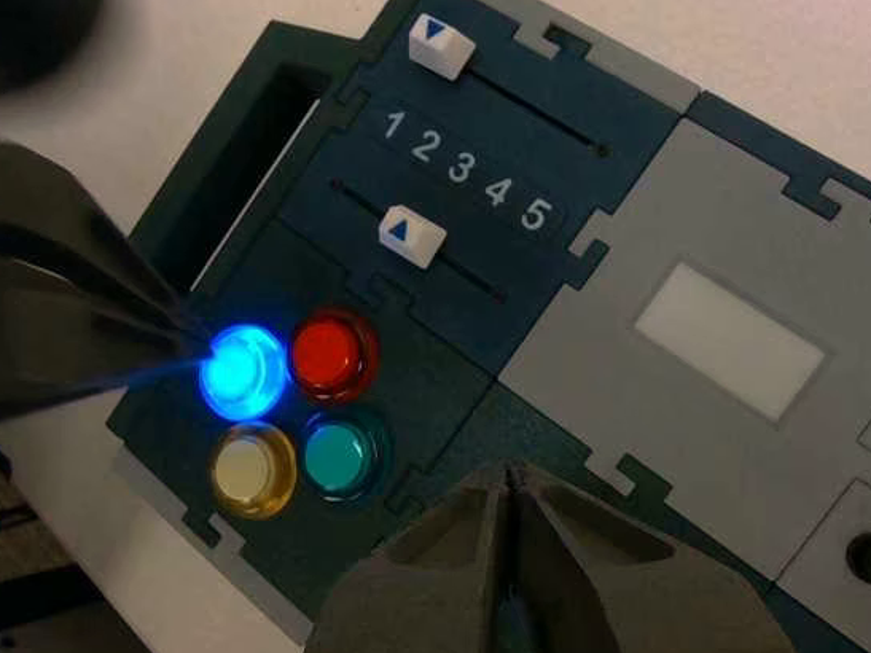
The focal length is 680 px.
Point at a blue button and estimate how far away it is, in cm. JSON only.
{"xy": [241, 370], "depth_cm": 22.6}
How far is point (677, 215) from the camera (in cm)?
20.1
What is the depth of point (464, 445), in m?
0.212
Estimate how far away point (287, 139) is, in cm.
26.8
